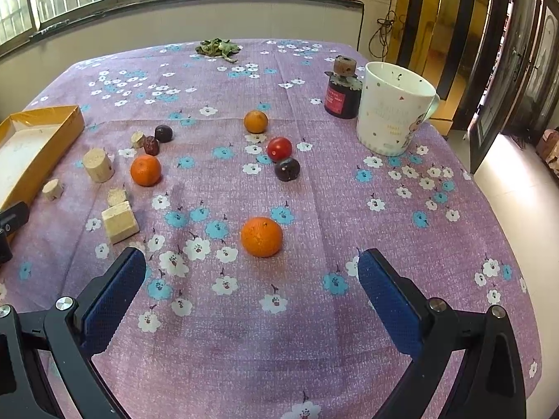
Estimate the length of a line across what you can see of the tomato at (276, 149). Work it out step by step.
True span: about 3.0 cm
Opposite edges: (267, 154), (291, 143)
Span in pixels = sqrt((291 - 267)^2 + (154 - 143)^2) = 26 px
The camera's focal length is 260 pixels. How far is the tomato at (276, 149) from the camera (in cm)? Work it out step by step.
Depth = focal length * true span / span in pixels = 260 * 3.0 / 26 = 30.0 cm
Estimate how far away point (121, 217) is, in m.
0.213
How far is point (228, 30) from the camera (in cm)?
118.3
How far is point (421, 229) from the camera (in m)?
0.226
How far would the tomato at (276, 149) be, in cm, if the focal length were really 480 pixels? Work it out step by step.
Depth = focal length * true span / span in pixels = 480 * 3.0 / 26 = 55.4 cm
